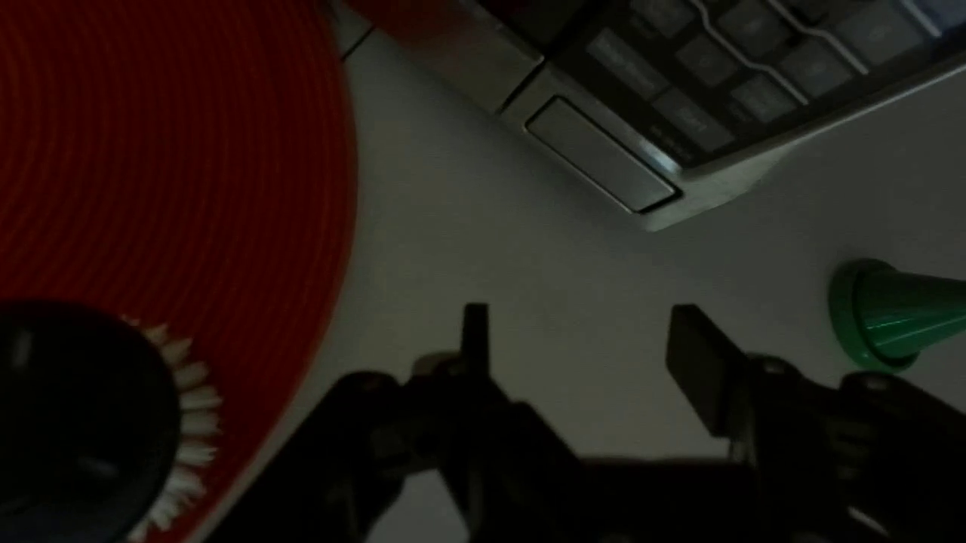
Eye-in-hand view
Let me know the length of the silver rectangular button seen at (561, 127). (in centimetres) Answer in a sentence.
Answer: Based on the photo, the length of the silver rectangular button seen at (561, 127) is estimated at 6.1 centimetres.
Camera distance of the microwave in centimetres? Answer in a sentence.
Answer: The estimated depth of the microwave from the camera is 18.2 centimetres.
